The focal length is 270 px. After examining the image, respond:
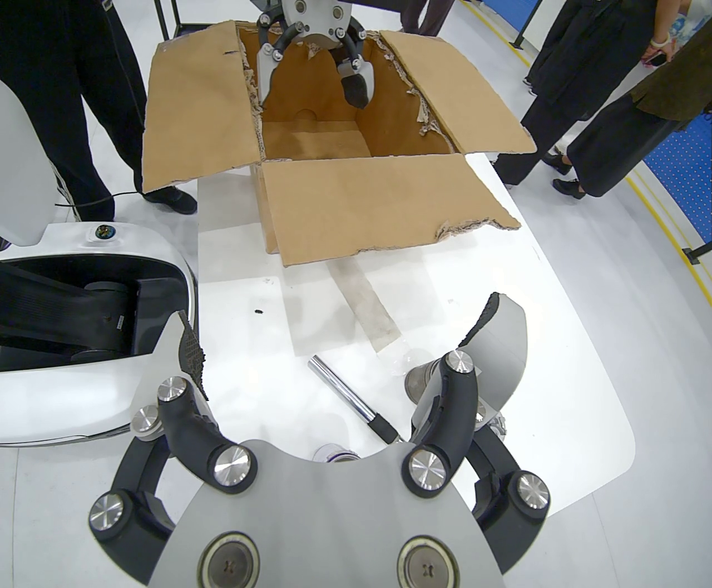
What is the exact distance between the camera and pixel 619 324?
1.35m

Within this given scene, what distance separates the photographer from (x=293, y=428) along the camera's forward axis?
0.31 m

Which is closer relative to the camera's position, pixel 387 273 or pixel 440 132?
pixel 440 132

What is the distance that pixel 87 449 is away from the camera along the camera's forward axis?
29.37 inches

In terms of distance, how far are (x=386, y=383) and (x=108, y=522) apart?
0.32m

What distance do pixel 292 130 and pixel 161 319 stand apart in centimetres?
62.8

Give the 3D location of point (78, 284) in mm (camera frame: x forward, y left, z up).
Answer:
(752, 770, 19)

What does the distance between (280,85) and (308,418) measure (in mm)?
501

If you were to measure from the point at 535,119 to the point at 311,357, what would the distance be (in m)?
1.48

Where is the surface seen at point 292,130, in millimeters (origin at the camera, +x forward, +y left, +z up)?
(485, 93, 294)

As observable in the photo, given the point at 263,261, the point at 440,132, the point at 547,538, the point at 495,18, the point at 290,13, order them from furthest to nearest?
the point at 495,18
the point at 547,538
the point at 263,261
the point at 440,132
the point at 290,13

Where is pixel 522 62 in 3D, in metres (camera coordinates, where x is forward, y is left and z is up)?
(2.622, -1.950, 2.470)

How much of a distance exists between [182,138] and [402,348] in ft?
1.14

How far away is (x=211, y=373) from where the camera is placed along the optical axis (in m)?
0.32

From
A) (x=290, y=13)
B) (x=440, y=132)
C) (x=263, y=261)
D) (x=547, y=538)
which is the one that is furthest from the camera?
(x=547, y=538)

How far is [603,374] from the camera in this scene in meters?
0.40

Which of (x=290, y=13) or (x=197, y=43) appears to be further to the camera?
(x=197, y=43)

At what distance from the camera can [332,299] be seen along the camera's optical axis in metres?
0.38

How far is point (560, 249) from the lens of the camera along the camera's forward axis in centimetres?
150.6

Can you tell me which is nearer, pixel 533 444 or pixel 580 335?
pixel 533 444

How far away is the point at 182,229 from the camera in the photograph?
43.58 inches

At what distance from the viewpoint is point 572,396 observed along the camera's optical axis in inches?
14.92

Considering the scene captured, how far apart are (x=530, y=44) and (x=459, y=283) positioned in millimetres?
4034
